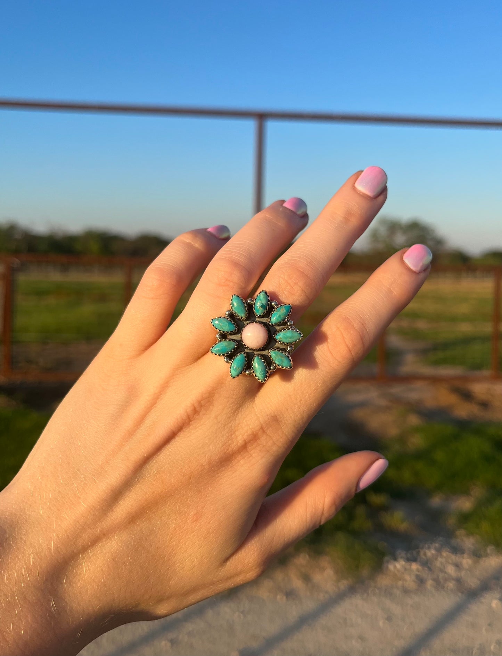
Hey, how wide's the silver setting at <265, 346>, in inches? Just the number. 1.2
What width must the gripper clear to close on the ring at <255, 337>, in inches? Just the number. 1.2
